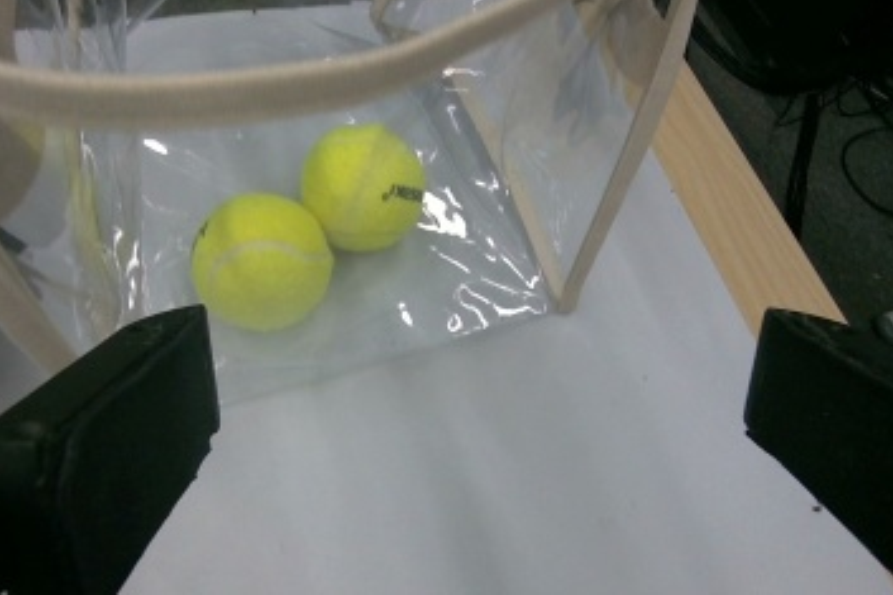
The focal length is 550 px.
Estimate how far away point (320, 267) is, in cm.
26.8
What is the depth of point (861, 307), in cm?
118.0
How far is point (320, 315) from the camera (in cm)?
30.3
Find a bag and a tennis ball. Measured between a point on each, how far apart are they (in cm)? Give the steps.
Bag: pixel (104, 110), depth: about 8.7 cm
Tennis ball: pixel (261, 262), depth: about 24.7 cm
Difference in the image plane: about 2.9 cm
Depth difference = 24.7 - 8.7 = 16.0 cm
Straight-line distance = sqrt(difference in the image plane^2 + depth difference^2) = sqrt(2.9^2 + 16.0^2) = 16.3 cm
